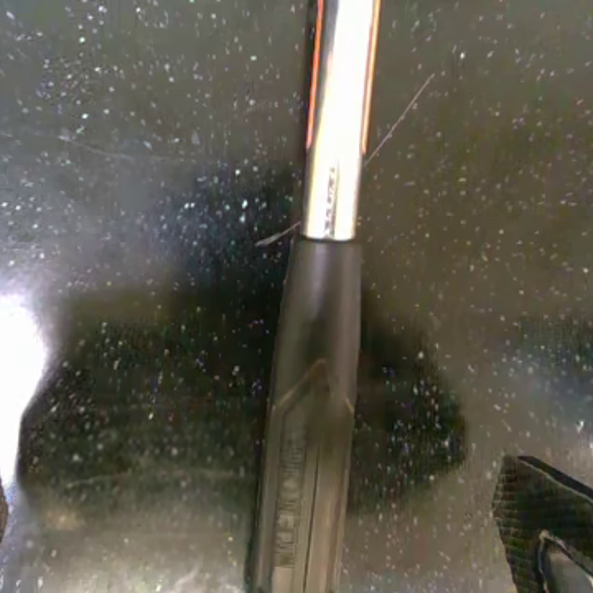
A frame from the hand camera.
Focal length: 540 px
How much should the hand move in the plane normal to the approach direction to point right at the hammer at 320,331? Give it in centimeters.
1.2 right, then 2.2 up
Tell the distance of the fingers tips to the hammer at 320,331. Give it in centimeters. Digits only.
2.8
